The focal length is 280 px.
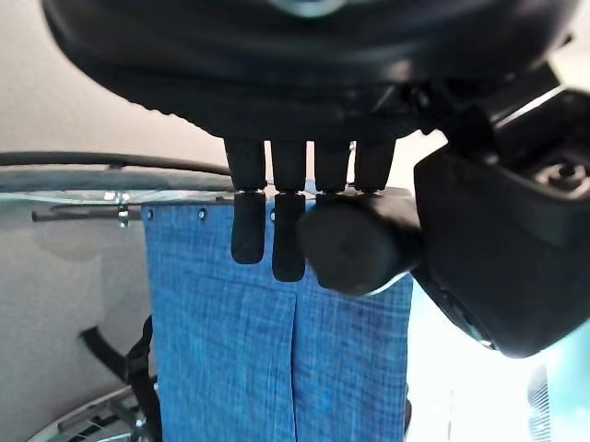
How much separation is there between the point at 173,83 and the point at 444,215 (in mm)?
69

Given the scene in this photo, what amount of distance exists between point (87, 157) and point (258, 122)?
29.5 cm

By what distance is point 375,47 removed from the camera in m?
0.050

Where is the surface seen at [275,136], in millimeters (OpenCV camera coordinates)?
(-10, -28, 83)

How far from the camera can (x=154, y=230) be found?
1.218 feet

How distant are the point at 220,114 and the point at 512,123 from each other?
6.4cm

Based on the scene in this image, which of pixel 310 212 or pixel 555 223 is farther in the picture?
pixel 310 212

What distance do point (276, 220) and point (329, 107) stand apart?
76 millimetres

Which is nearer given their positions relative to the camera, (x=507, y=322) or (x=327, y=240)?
(x=507, y=322)

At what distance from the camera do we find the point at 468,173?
61 mm

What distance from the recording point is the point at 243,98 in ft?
0.210

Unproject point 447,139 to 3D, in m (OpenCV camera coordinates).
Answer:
(0.032, -0.021, 0.065)

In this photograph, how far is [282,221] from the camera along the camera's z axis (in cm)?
13.3

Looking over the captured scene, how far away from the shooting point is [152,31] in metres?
0.051

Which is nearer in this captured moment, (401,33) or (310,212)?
(401,33)

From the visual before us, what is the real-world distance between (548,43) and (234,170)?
0.112 m

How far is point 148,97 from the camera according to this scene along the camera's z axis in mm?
65

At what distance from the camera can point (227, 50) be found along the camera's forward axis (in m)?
0.052

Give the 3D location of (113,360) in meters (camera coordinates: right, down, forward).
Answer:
(-0.465, 0.308, 0.668)

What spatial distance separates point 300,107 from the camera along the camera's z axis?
66 mm
